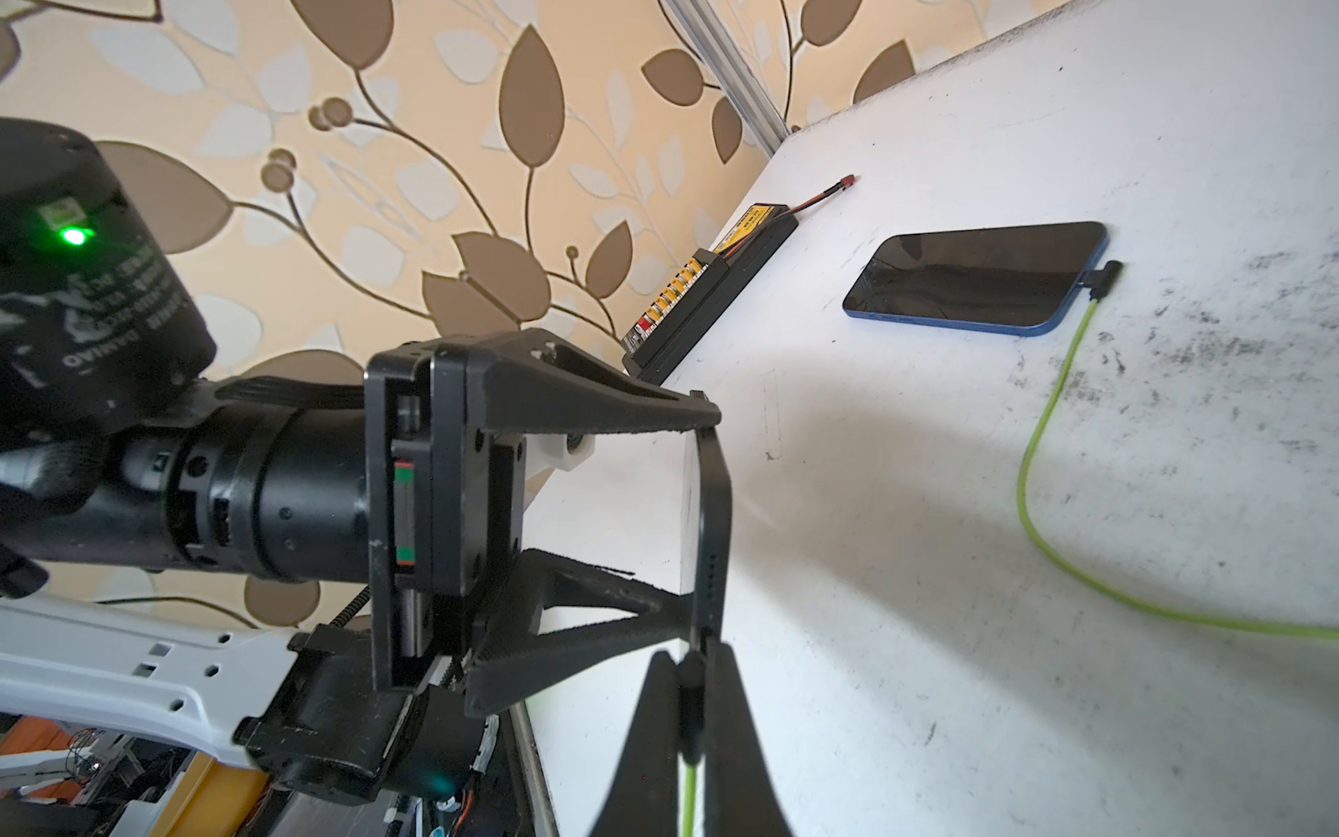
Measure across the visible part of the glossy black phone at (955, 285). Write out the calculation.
Actual span ≈ 14.9 cm
Edges: (848, 293), (1086, 276)
Span in the image = √((1086 - 848)² + (293 - 276)²) = 239 px
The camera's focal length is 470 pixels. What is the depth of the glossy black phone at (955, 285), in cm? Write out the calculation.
Distance from the camera = focal length · actual span / span in the image = 470 · 14.9 / 239 = 29.3 cm
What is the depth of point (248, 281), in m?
0.500
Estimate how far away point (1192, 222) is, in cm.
22.7
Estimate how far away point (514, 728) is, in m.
0.366
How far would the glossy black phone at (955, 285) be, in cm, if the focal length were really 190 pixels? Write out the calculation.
Distance from the camera = focal length · actual span / span in the image = 190 · 14.9 / 239 = 11.8 cm
